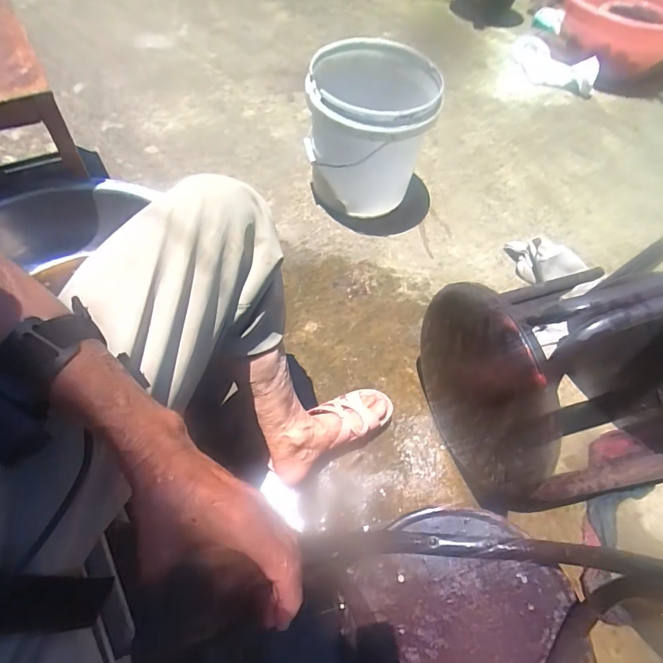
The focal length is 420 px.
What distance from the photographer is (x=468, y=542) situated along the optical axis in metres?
0.561

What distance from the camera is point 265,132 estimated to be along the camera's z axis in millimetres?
1118

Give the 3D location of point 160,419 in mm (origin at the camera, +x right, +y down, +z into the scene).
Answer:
(-116, 60, 283)

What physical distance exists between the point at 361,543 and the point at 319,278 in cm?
51.6

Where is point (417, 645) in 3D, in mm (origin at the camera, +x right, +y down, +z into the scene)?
(113, 411, 545)

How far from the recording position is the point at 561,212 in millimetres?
1038

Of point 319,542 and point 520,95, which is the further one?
point 520,95

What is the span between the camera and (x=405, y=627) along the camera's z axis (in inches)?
21.71

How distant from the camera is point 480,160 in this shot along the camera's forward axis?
1.109 metres

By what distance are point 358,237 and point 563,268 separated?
441 mm

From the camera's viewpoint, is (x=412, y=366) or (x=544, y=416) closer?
(x=544, y=416)

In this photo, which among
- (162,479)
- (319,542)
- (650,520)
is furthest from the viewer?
(650,520)

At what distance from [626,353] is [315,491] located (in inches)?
21.95

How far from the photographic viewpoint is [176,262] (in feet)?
1.308

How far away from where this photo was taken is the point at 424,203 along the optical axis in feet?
3.288

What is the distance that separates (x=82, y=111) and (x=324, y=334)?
2.789ft

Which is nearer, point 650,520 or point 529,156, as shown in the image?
point 650,520

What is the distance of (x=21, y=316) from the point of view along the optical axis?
0.867 feet

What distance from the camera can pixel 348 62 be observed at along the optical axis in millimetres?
858

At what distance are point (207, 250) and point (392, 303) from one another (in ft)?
1.741

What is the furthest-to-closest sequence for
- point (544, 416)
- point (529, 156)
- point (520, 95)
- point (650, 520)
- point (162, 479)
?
point (520, 95) > point (529, 156) > point (650, 520) > point (544, 416) > point (162, 479)

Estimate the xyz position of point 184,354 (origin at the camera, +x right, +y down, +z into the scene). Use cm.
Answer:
(-13.9, 2.2, 39.4)

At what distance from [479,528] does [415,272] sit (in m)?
0.521
